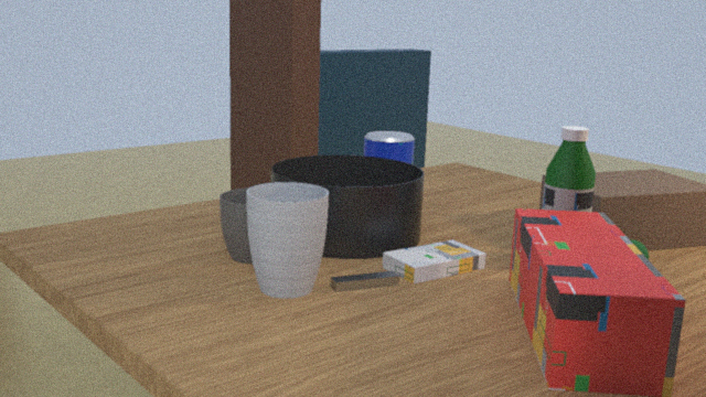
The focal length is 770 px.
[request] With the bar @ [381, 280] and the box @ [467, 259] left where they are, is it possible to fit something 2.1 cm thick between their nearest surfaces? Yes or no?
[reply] no
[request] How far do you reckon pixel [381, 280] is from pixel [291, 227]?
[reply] around 13.0 cm
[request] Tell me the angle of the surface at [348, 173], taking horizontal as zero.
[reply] around 90°
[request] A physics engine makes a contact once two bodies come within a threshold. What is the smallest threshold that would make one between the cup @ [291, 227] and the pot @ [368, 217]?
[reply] around 7.0 cm
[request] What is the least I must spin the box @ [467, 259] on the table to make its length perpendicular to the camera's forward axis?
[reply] around 33°
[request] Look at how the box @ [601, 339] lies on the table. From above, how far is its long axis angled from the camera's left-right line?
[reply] around 86°
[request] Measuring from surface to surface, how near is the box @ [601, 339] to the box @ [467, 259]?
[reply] around 4.1 cm
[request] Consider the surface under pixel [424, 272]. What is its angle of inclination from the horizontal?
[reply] around 90°
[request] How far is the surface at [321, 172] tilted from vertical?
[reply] around 0°
